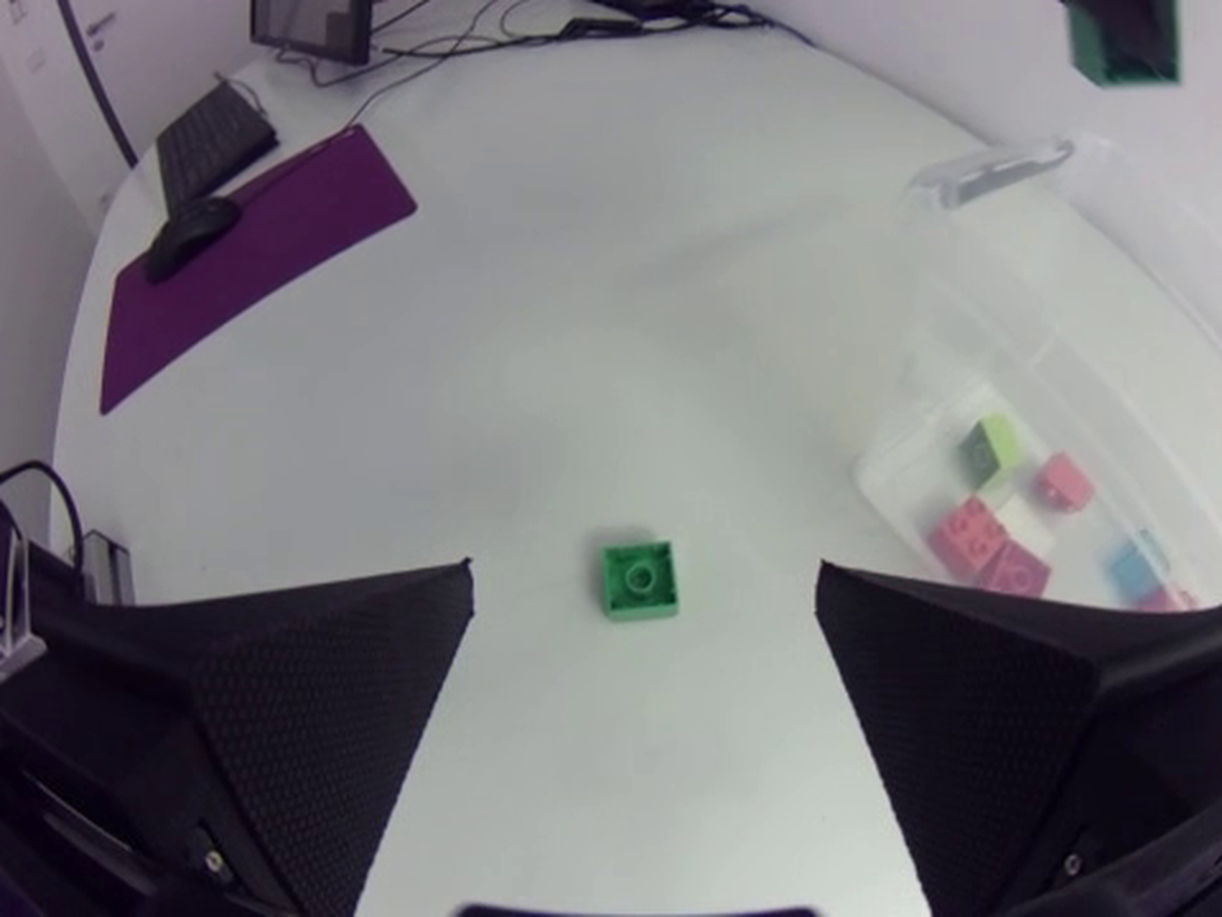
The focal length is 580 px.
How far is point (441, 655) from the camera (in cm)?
8.9
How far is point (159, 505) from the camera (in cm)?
29.3
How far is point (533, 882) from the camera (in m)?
0.20
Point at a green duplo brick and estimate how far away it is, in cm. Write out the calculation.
Pixel: (637, 564)
Edges: (603, 585), (672, 579)
Size in the image = sqrt((672 - 603)^2 + (585 - 579)^2) = 69 px
Actual size ≈ 3.2 cm
Depth = focal length * actual size / size in the image = 580 * 3.2 / 69 = 26.9 cm
